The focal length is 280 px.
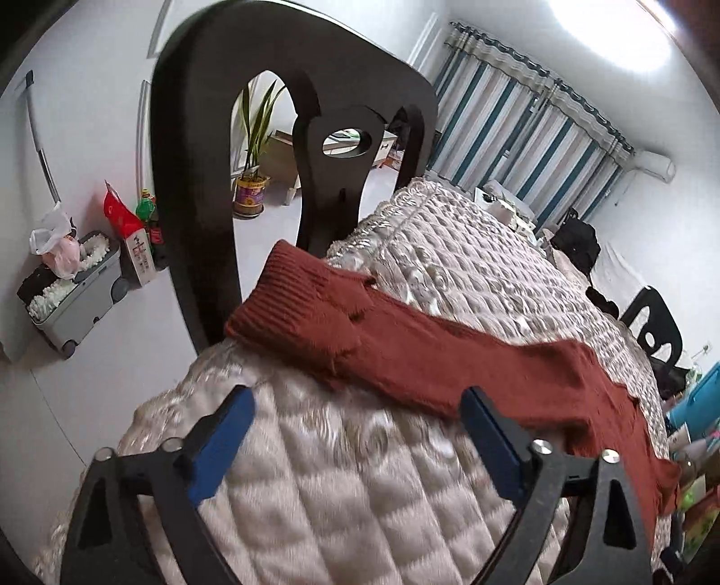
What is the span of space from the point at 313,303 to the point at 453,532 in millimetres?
138

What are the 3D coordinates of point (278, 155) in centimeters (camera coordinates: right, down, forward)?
(-42.7, -85.4, 132.8)

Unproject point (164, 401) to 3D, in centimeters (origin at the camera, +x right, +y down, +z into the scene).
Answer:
(-8.9, 4.3, 10.1)

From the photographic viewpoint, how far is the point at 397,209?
1.009 feet

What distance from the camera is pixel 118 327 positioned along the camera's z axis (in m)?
0.700

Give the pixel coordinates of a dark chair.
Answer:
(324,180)

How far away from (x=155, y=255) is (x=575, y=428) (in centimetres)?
125.4

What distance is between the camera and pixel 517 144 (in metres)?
2.689

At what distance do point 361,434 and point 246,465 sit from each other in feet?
0.179

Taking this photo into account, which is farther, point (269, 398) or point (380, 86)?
point (380, 86)

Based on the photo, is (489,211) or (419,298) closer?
(419,298)

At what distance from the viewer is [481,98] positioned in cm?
252.4

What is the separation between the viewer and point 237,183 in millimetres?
1190

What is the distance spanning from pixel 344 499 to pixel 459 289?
0.205 m

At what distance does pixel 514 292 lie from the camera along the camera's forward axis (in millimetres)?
296

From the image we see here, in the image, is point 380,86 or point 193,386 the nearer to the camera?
point 193,386

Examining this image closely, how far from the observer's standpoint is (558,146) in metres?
2.399

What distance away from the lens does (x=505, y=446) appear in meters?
0.069
